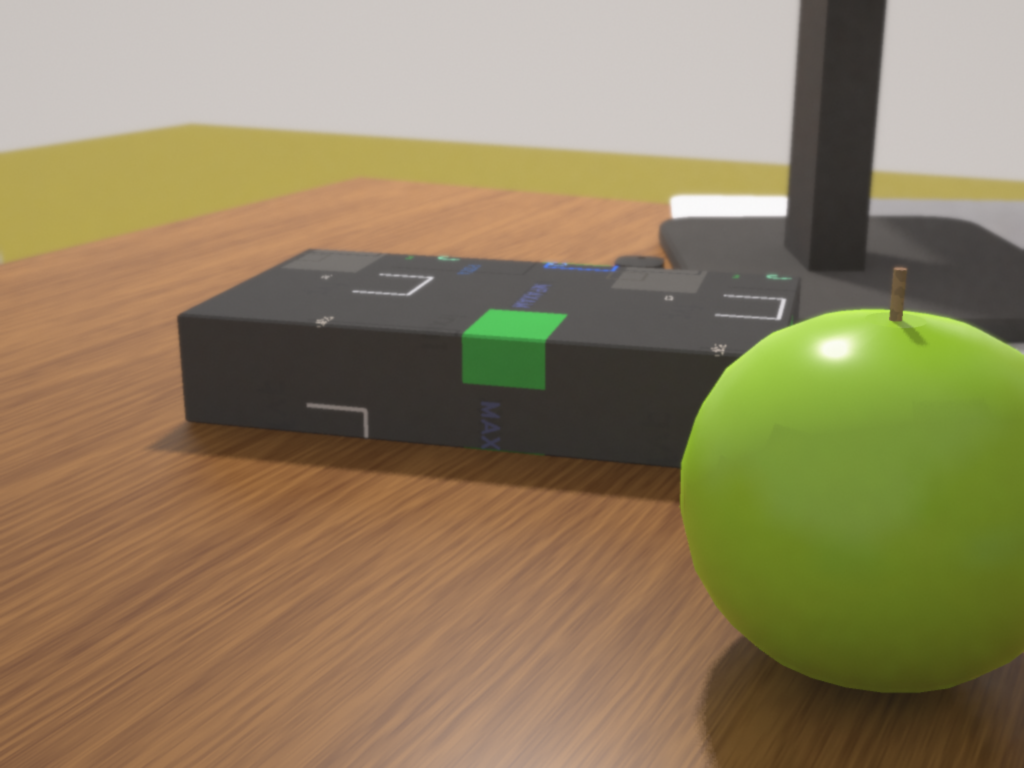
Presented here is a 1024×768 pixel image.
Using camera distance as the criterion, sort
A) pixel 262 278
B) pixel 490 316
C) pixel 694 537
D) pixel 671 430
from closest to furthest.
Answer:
pixel 694 537
pixel 671 430
pixel 490 316
pixel 262 278

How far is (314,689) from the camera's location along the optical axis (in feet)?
0.864

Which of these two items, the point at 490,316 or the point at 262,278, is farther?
the point at 262,278

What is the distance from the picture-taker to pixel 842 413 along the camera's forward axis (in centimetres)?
23.2

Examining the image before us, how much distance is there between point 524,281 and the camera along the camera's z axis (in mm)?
446

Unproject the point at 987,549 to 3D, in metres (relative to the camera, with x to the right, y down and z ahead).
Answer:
(0.083, 0.029, 0.225)

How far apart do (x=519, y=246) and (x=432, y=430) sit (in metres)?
0.298

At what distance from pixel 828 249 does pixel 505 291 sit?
0.202m

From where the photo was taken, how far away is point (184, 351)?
0.408 m

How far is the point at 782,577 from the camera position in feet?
0.773

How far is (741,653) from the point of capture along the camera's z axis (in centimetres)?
27.7

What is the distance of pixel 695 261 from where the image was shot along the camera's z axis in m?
0.596

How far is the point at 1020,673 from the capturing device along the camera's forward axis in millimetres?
269

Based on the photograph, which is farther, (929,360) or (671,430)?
(671,430)

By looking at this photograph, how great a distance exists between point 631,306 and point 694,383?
0.174 feet

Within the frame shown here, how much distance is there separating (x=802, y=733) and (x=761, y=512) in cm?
4.6

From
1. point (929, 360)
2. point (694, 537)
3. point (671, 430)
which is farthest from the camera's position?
point (671, 430)

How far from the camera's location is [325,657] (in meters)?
0.275

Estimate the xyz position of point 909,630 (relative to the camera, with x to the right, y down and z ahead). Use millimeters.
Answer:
(71, 44, 230)

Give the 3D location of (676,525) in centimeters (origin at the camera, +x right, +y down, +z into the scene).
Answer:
(4.3, 3.7, 34.0)

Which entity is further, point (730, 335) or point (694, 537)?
point (730, 335)

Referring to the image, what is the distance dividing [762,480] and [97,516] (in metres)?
0.192

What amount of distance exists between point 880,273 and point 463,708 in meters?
0.378
